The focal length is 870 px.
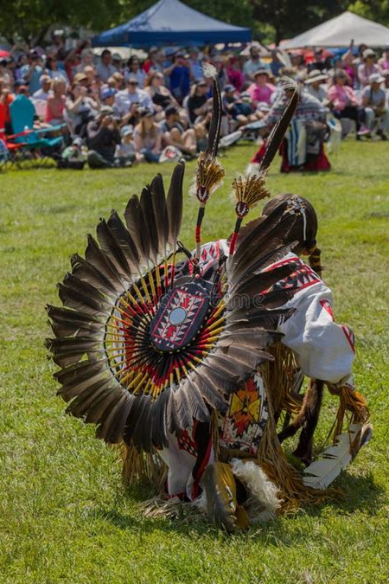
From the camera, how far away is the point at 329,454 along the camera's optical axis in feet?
11.1

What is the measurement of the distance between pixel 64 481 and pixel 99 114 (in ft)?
35.7

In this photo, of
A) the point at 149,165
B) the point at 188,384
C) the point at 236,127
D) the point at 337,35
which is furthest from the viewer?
the point at 337,35

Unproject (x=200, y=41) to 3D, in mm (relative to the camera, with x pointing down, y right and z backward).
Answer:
(-5718, 148, -20027)

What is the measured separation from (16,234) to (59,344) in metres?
5.35

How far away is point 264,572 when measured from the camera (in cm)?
276

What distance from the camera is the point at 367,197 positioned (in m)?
10.0

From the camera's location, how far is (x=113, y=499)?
3.34 meters

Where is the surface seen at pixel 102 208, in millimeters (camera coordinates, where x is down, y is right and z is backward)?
(-913, -1013, -9627)

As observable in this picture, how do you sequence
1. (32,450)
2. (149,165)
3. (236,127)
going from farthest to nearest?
(236,127) > (149,165) > (32,450)

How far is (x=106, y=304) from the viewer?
130 inches

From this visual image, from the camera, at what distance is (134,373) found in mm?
3132

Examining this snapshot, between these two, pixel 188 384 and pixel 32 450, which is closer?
pixel 188 384

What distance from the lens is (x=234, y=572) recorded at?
277cm

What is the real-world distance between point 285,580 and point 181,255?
2.21 meters

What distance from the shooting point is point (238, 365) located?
2.84 metres

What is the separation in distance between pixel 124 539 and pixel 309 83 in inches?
505

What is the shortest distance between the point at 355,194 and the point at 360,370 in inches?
230

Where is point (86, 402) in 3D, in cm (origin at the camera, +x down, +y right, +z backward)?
(40, -39, -316)

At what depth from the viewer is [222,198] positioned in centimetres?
1010

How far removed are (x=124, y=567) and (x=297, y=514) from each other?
685mm

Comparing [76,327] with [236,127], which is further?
[236,127]

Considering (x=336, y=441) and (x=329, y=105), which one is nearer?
(x=336, y=441)
